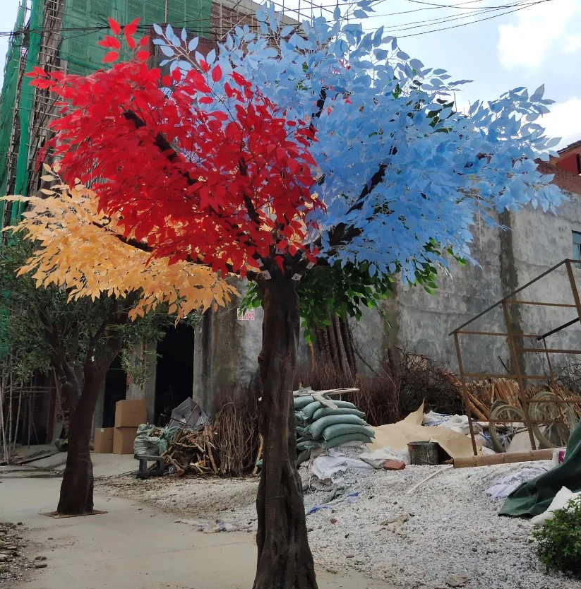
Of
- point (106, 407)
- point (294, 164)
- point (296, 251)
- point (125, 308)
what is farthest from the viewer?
point (106, 407)

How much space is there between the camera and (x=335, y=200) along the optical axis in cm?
405

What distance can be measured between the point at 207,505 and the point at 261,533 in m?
4.77

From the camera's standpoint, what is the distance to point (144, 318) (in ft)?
28.4

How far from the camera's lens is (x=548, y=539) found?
4.39m

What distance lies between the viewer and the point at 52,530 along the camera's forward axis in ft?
22.7

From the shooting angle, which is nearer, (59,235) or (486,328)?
(59,235)

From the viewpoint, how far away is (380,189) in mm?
3866

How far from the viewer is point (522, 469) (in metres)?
6.38

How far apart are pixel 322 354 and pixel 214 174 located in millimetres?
10472

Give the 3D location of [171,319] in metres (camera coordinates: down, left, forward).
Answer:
(0.42, 2.01, 9.53)

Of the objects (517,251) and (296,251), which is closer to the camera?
(296,251)

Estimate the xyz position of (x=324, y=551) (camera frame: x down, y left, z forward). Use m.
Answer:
(2.57, -0.34, 5.63)

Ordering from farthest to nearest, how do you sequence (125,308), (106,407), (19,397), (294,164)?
(106,407), (19,397), (125,308), (294,164)

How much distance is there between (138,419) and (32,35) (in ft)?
39.7

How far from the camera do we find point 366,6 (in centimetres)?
378

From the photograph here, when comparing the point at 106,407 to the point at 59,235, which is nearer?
the point at 59,235

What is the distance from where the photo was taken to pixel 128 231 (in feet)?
13.2

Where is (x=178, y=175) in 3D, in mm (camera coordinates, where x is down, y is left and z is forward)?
(-796, 746, 3778)

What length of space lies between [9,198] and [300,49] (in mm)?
3135

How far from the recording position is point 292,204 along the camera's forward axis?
152 inches

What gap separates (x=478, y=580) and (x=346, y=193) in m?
3.18

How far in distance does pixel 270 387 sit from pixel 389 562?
2.13m
